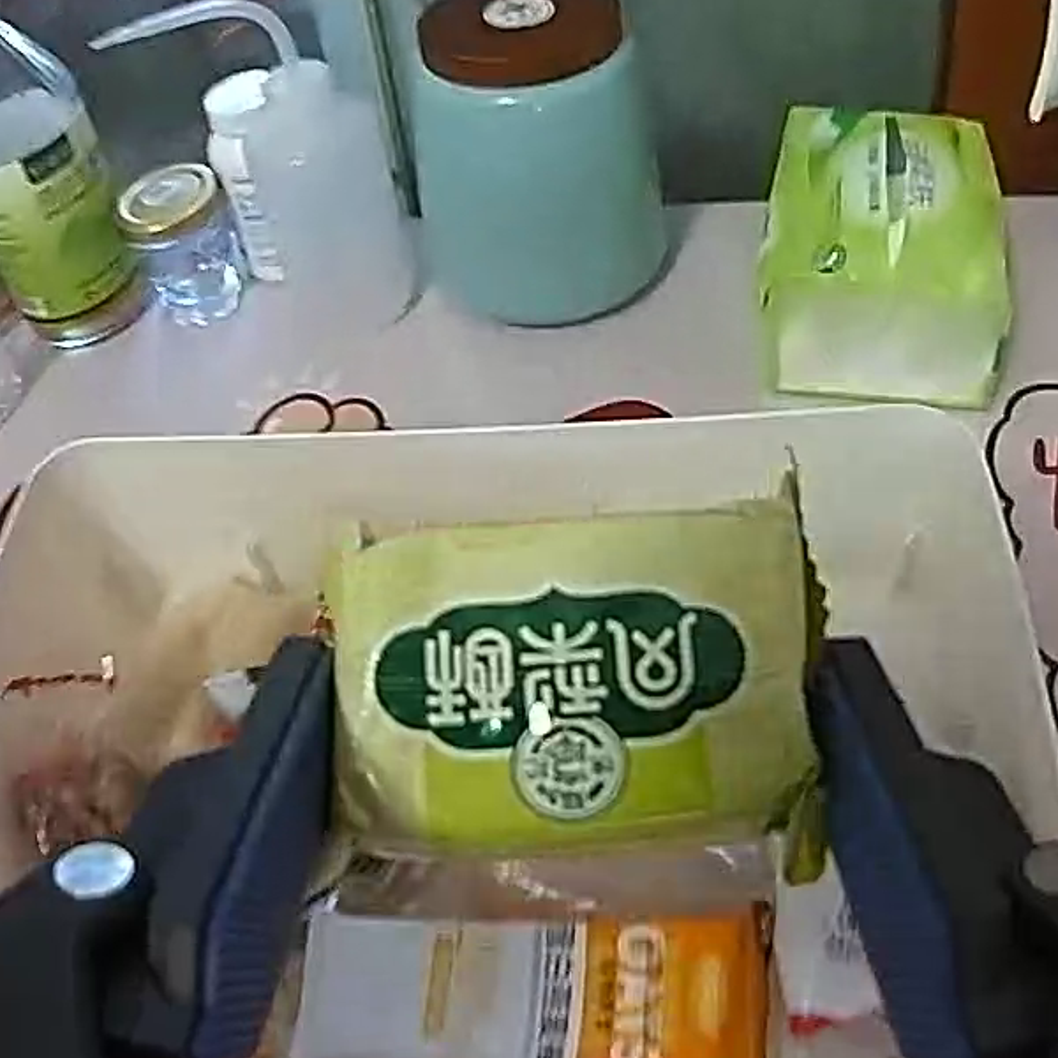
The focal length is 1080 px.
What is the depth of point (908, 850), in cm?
7.8
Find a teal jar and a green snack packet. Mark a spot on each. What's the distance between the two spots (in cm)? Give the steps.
Teal jar: pixel (538, 171), depth ~ 43.5 cm
Green snack packet: pixel (565, 692), depth ~ 10.2 cm
Gap in the image plane ~ 11.6 cm
Depth gap = 43.5 - 10.2 = 33.3 cm
Distance = sqrt(gap in the image plane**2 + depth gap**2) = sqrt(11.6**2 + 33.3**2) = 35.3 cm
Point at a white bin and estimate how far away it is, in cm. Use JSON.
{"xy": [988, 506], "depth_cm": 29.6}
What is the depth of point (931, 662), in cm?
34.1
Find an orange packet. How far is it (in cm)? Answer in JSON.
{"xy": [547, 1000], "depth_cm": 23.0}
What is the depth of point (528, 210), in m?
0.447
